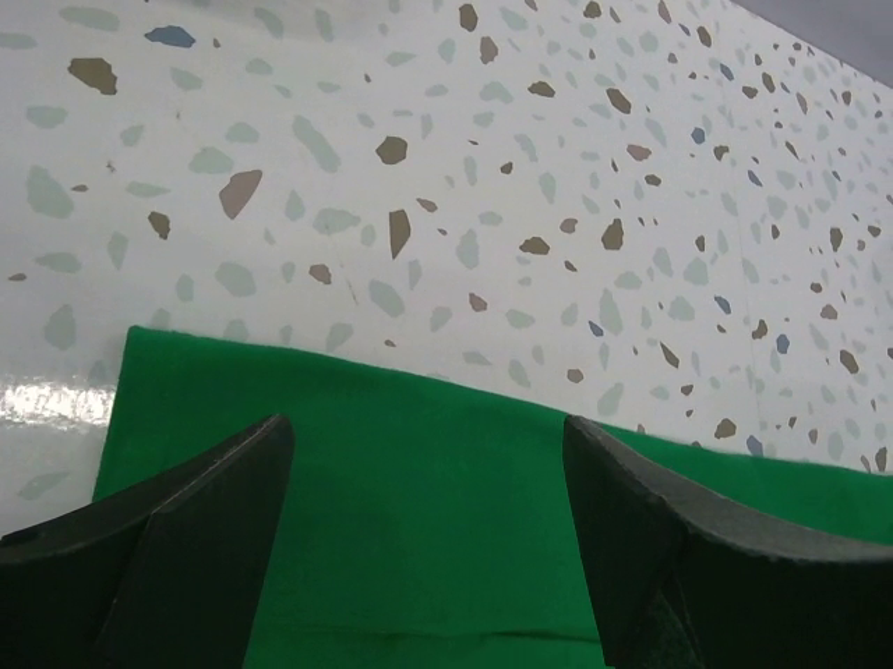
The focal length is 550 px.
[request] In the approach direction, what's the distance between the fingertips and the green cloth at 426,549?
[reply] 0.6 centimeters
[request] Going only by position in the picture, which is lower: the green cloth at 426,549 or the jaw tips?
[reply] the green cloth at 426,549
